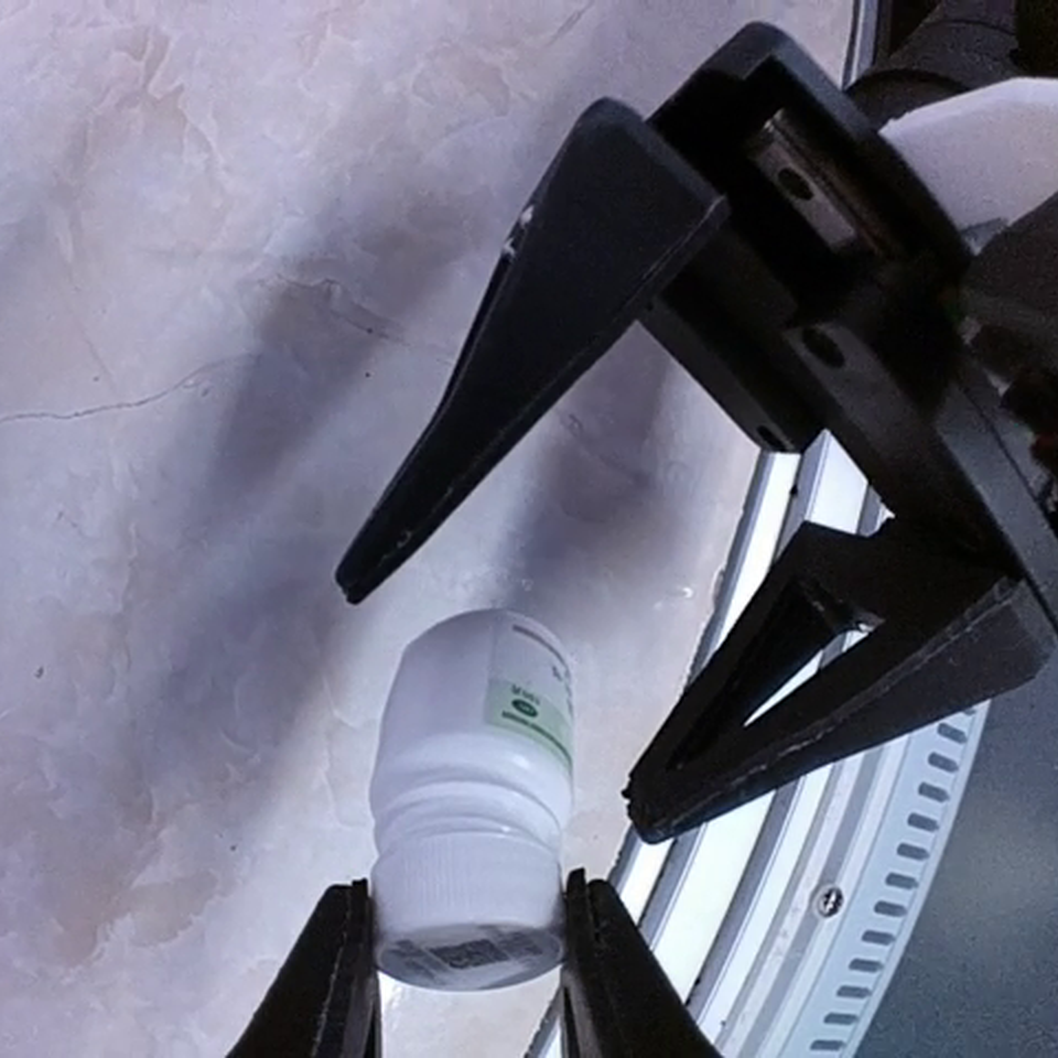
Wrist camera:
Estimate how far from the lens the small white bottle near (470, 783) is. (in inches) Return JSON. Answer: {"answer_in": 3.7}
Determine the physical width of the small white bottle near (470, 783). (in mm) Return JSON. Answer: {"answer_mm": 27}
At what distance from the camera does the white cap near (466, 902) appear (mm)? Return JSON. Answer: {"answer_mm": 80}
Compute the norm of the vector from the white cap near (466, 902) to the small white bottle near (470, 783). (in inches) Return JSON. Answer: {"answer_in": 0.7}
